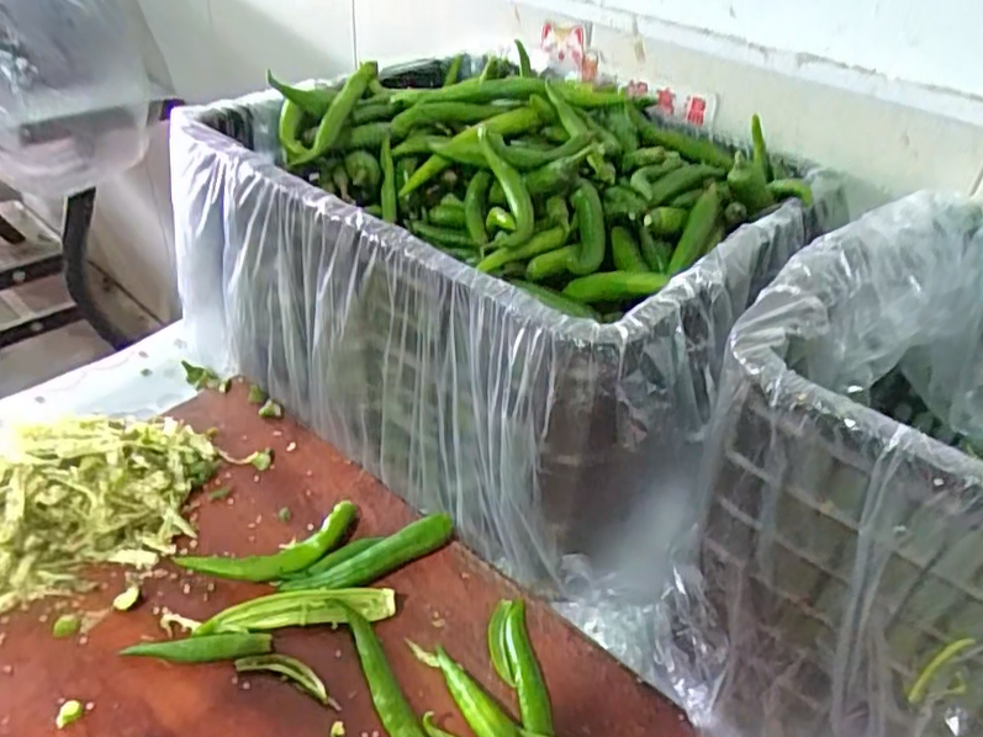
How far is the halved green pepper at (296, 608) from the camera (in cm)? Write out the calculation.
Endpoints: (196, 628), (396, 611)
Physical size ~ 14.8 cm
Size in the image = sqrt((396 - 196)**2 + (628 - 611)**2) = 201 px
Focal length ~ 720 px
Distance from the camera = focal length * physical size / size in the image = 720 * 14.8 / 201 = 53.0 cm
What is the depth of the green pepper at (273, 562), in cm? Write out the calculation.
Endpoints: (176, 564), (356, 505)
Physical size ~ 14.8 cm
Size in the image = sqrt((356 - 176)**2 + (564 - 505)**2) = 189 px
Distance from the camera = focal length * physical size / size in the image = 720 * 14.8 / 189 = 56.4 cm
